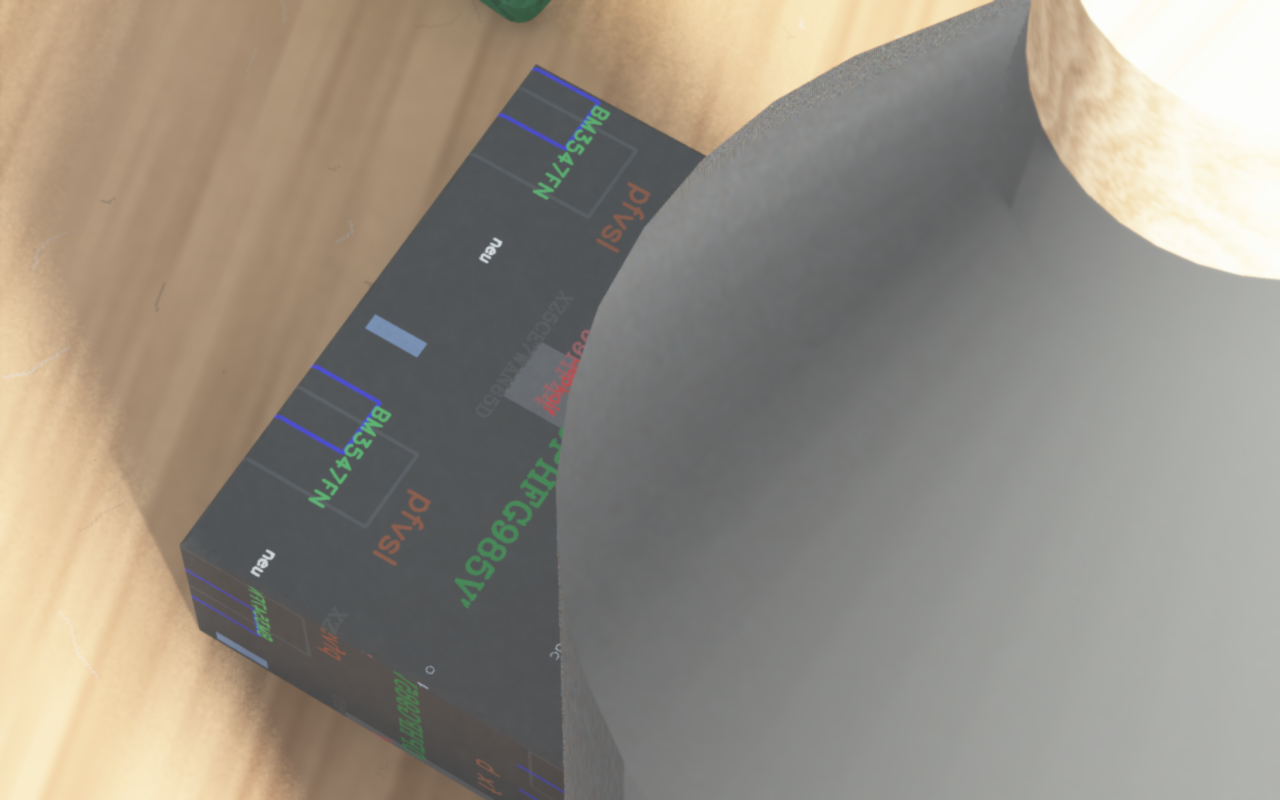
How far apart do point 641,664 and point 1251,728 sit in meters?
0.047

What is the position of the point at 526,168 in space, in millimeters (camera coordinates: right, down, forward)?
(-16, -32, 538)

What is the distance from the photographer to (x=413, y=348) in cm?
52.5

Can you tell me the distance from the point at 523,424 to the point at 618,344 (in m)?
0.231

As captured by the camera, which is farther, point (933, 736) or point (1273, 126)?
point (933, 736)

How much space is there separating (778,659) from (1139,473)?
0.035m

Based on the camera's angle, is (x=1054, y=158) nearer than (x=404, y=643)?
Yes

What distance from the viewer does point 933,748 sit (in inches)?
10.27

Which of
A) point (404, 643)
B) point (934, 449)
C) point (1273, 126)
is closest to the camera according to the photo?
point (1273, 126)

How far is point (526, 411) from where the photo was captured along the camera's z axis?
20.51 inches

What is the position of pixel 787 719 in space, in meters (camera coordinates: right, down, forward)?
(0.010, 0.022, 0.268)

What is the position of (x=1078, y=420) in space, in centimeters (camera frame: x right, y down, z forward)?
(2.7, 0.1, 24.3)

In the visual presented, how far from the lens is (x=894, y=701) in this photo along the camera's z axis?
26.1cm

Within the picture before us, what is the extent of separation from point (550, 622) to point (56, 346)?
0.095m

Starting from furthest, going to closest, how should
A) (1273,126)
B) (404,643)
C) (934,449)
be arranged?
(404,643), (934,449), (1273,126)

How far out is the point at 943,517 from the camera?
25.2 centimetres

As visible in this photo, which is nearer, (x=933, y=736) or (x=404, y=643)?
(x=933, y=736)

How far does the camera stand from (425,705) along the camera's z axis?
0.509 meters

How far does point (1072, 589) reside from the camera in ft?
0.819

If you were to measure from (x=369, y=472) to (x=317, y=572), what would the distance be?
0.016 meters

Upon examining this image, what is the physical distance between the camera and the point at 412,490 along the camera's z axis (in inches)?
20.30

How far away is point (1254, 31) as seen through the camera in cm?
21.8

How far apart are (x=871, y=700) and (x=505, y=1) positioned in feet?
1.076
